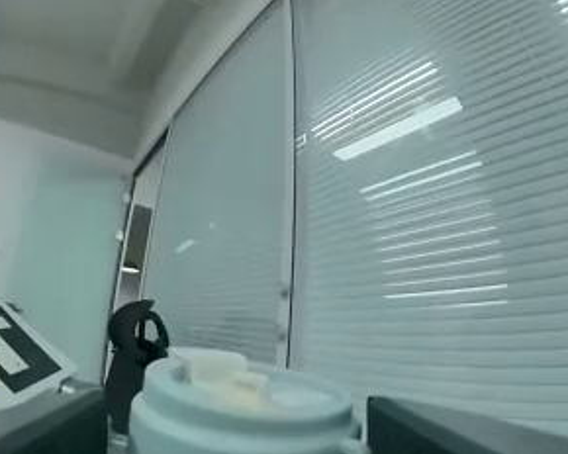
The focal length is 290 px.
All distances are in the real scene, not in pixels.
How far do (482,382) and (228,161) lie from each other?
3.164ft

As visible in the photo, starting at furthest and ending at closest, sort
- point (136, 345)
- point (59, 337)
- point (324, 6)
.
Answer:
point (59, 337) → point (324, 6) → point (136, 345)

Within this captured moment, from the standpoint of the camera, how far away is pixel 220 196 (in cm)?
103.1

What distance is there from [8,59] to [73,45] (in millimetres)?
616

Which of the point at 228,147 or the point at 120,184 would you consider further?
the point at 120,184

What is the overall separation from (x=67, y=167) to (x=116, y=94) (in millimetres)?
927

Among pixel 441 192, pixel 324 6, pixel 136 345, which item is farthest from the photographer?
pixel 324 6

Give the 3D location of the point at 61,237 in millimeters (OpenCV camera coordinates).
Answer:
(-1697, 50, 1899)

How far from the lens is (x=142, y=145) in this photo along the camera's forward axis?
2321mm

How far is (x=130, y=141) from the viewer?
248.3cm

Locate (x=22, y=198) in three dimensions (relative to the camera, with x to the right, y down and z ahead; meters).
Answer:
(-1.968, -0.271, 1.752)

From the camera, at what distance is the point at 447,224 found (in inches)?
18.52

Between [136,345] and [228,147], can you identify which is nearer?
[136,345]

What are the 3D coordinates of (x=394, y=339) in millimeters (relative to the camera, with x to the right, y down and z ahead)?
(190, 184, 475)

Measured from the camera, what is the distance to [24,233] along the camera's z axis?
171.1 centimetres

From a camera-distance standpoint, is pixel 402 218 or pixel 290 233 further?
pixel 290 233

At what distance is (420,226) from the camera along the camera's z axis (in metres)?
0.51

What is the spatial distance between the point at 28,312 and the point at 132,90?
2.27 metres

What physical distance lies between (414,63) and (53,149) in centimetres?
258.4

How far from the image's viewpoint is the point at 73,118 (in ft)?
7.10

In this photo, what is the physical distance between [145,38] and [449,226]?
2823 millimetres

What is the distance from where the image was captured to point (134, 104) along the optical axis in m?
2.60

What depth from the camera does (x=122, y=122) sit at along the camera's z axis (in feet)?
8.11
